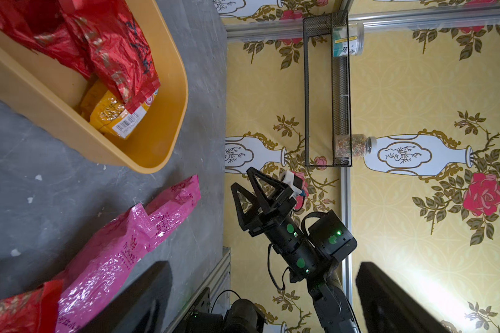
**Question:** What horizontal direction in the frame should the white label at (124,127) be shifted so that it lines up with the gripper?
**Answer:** right

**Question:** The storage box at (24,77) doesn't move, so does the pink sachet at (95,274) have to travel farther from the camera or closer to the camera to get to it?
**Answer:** closer

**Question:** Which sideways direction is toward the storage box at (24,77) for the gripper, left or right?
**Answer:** left

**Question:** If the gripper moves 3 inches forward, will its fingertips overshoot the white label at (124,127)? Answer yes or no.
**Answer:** no

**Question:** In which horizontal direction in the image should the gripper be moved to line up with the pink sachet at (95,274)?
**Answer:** left

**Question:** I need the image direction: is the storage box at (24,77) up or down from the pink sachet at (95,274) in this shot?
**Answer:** up

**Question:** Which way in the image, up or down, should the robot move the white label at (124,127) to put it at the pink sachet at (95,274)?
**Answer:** down

